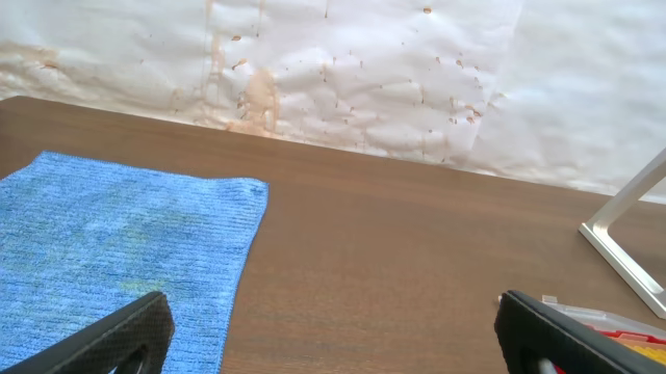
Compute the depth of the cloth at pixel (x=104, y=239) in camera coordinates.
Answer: ~32.5 centimeters.
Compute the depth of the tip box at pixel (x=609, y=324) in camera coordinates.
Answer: ~34.3 centimeters.
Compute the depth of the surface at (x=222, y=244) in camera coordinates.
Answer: ~34.6 centimeters.
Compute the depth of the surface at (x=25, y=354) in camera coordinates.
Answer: ~22.5 centimeters.
